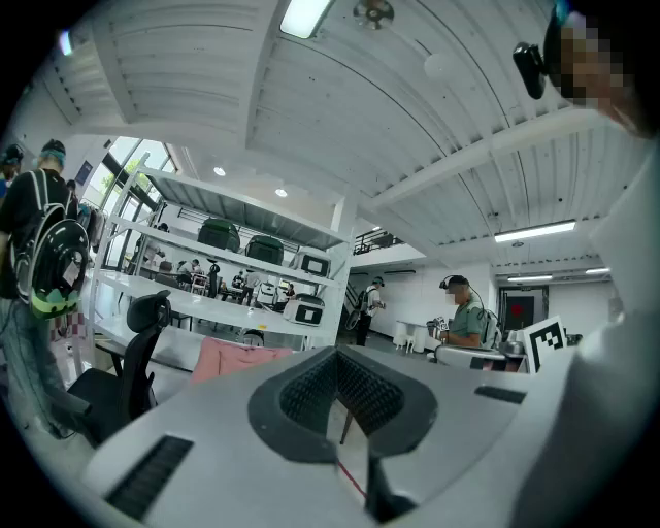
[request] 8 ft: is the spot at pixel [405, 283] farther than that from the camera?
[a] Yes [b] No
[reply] [a]
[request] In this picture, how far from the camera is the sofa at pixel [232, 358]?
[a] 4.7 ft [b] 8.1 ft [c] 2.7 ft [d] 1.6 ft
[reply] [c]
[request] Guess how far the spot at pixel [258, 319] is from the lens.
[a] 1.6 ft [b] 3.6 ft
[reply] [b]
